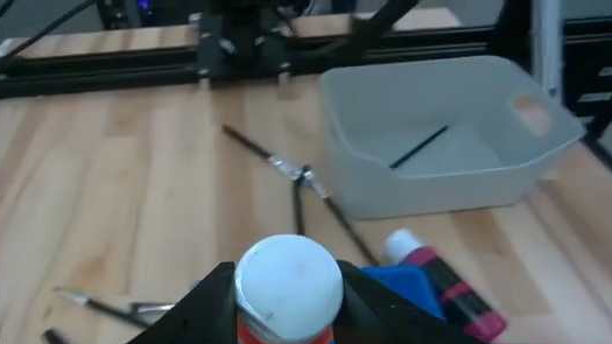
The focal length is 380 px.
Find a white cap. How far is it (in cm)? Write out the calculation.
Location: (287, 274)
Edge pixels: (258, 243), (318, 333)
Size in pixels = √((318 - 258)² + (333 - 243)²) = 108 px
True size ≈ 2.6 cm
Depth = focal length · true size / size in pixels = 380 · 2.6 / 108 = 9.1 cm
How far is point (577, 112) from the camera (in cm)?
59.4
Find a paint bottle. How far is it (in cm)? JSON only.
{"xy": [471, 314], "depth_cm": 25.7}
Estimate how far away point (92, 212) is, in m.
0.376
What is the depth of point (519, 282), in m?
0.306
